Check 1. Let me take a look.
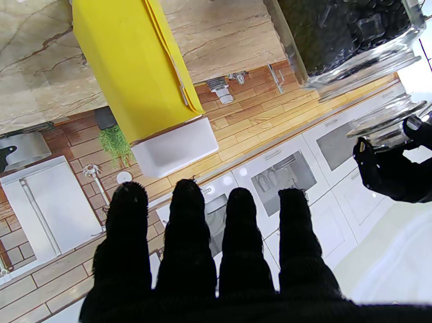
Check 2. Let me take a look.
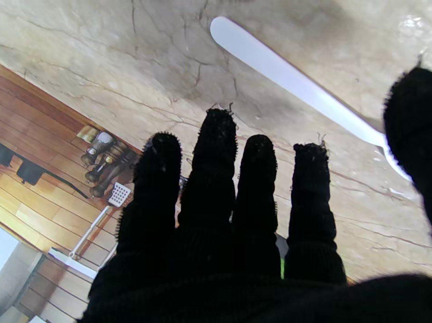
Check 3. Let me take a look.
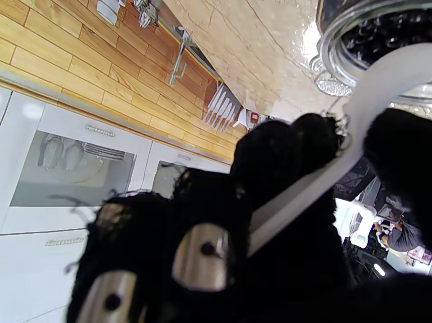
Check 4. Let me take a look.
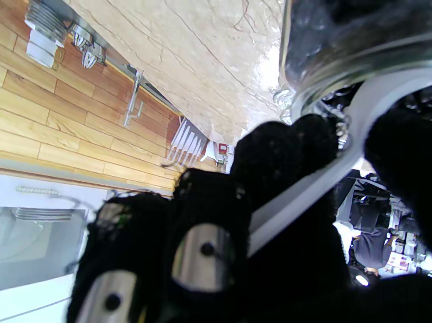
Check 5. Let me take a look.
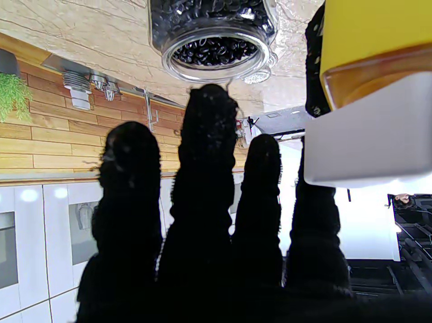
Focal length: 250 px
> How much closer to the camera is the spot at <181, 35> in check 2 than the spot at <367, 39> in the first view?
26 mm
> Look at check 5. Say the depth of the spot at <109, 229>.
87 mm
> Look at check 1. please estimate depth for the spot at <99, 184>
536 mm
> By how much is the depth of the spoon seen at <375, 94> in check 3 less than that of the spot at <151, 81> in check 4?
323 mm
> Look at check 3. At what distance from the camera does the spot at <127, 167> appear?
566 mm
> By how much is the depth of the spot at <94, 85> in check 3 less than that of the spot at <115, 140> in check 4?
113 mm
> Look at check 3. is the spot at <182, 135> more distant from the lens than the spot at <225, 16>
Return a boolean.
True
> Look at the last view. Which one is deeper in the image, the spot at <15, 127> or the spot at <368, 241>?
The spot at <368, 241>
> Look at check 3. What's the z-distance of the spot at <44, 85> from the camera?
381 mm
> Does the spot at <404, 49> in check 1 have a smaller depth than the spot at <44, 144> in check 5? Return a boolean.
True
